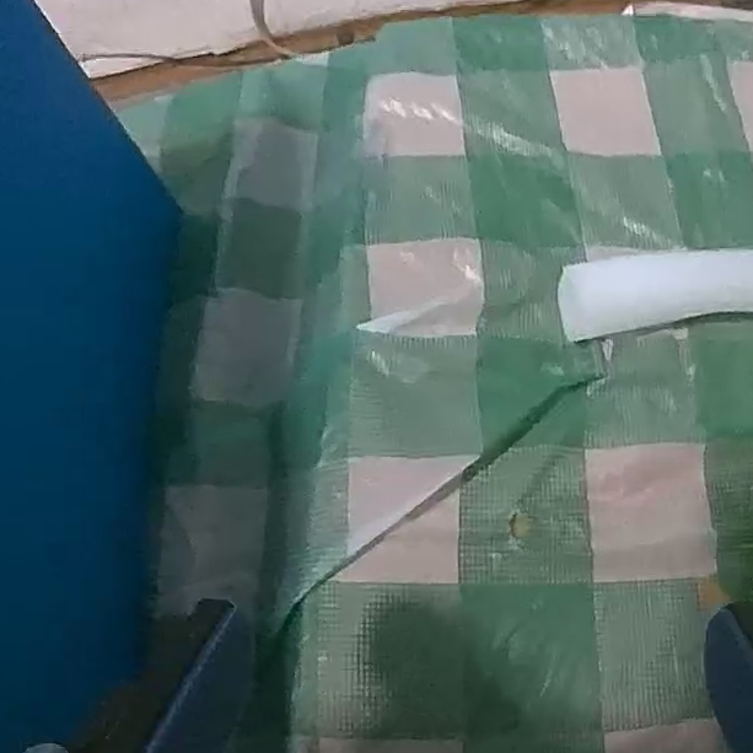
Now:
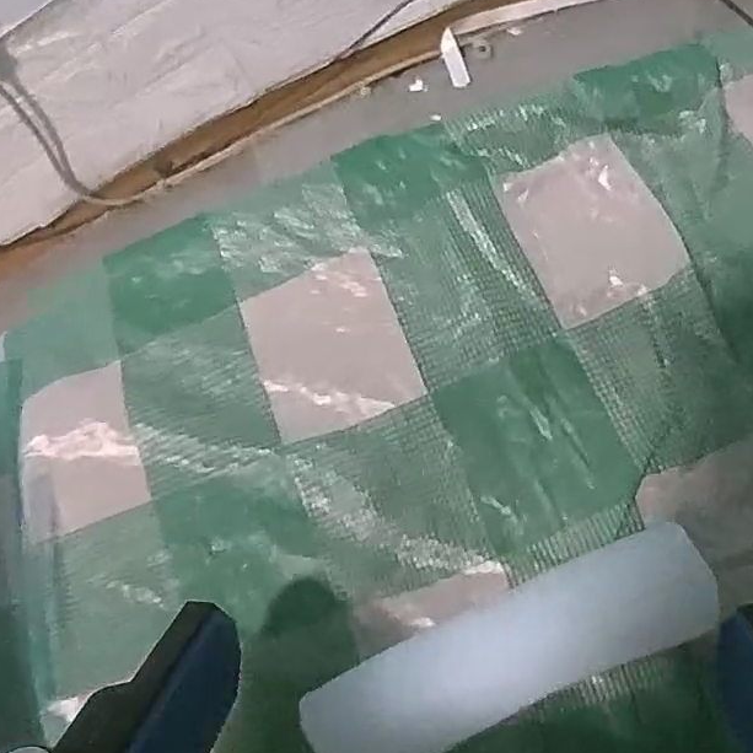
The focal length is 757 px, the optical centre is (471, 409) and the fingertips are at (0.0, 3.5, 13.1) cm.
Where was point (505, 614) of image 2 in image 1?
[696, 259]
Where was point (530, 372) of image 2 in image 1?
[725, 163]
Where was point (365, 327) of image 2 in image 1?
[629, 108]
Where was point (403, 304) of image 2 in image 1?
[656, 104]
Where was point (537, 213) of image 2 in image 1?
[747, 85]
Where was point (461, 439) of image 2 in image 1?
[676, 183]
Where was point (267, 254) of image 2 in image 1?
[573, 50]
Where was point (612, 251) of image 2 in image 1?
out of view
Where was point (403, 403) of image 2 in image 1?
[645, 154]
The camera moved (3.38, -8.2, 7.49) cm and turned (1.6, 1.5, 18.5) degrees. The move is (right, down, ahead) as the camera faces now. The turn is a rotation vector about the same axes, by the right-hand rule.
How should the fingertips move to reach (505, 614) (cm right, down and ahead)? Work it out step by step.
Match in image 1: (696, 259)
Lens distortion: small
Without the rotation = (696, 259) rotated by (-1.6, -1.5, -18.5) degrees = (619, 222)
Parallax in y = 222 - 614 = -392 px
Pixels from centre = 222 - 409 = -187 px
Depth = (focal length * move down - pixels from centre * move ahead) / parallax = (757 * (-8.2) - (-187) * 7.49) / (-392) = (-6207.4 - (-1400.63)) / (-392) = -4806.77 / (-392) = 12.3 cm
Right of the camera = (x - centre x) * depth / focal length = (505 - 471) * 12.3 / 757 = 0.6 cm
Down from the camera = (y - centre y) * depth / focal length = (614 - 409) * 12.3 / 757 = 3.3 cm
Offset = (right, down, depth) - fingertips = (0.6, 3.3, 12.3) - (0.0, 3.5, 13.1) = (0.6, -0.2, -0.8) cm
Would the fingertips close on that exact spot? yes
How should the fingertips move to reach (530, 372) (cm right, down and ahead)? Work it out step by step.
Match in image 1: (725, 163)
Lens distortion: too large to triangulate
Estimated depth ~ 14.2 cm
Right of the camera = (x - centre x) * depth / focal length = (530 - 471) * 14.2 / 757 = 1.1 cm
Down from the camera = (y - centre y) * depth / focal length = (372 - 409) * 14.2 / 757 = -0.7 cm
Offset = (right, down, depth) - fingertips = (1.1, -0.7, 14.2) - (0.0, 3.5, 13.1) = (1.1, -4.2, 1.1) cm
Would the fingertips close on that exact spot? no
